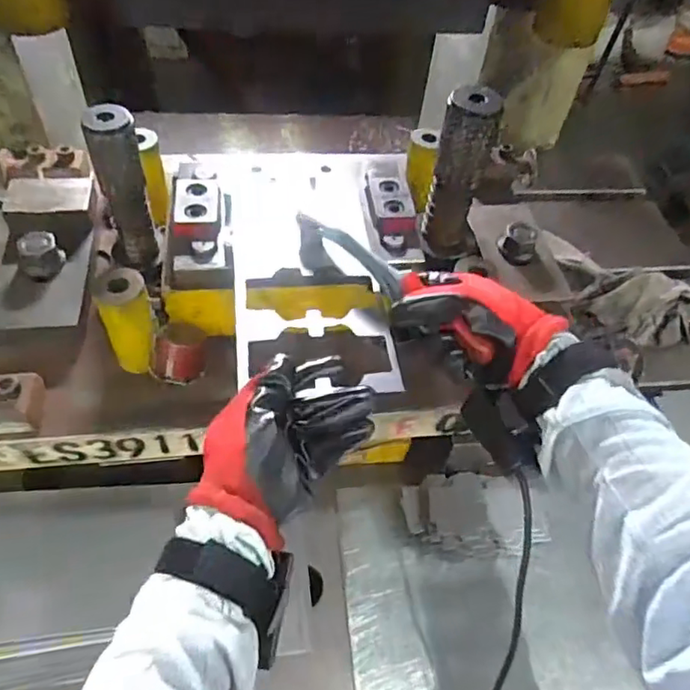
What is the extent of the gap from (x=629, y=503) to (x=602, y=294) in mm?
489

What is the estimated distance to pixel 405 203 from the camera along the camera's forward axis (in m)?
0.568

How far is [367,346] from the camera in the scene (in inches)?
18.18

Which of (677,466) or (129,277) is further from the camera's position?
(129,277)

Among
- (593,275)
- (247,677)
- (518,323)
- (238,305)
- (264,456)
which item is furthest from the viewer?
(593,275)

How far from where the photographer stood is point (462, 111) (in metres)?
0.496

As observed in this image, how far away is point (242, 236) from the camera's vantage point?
53.9cm

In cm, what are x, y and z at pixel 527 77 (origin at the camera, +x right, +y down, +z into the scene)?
(27.5, -40.4, 90.0)

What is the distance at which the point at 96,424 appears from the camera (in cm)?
52.3

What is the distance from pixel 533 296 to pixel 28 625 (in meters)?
0.564

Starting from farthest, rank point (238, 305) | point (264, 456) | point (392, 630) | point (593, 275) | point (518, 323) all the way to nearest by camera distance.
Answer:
point (593, 275), point (392, 630), point (238, 305), point (518, 323), point (264, 456)

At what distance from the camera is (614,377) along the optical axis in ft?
1.289

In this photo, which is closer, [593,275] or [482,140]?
[482,140]

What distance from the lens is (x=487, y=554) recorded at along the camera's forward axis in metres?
0.575

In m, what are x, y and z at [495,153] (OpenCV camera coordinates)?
(0.187, -0.239, 0.741)

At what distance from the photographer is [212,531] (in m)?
0.331

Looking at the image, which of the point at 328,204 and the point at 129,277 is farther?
the point at 328,204

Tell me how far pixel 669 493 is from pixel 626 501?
24mm

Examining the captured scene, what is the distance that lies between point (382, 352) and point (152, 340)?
0.203 meters

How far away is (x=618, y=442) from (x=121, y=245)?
458mm

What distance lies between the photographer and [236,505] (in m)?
0.341

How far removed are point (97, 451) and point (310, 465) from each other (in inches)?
8.77

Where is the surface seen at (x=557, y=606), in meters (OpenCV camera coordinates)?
(0.202, 0.249, 0.560)
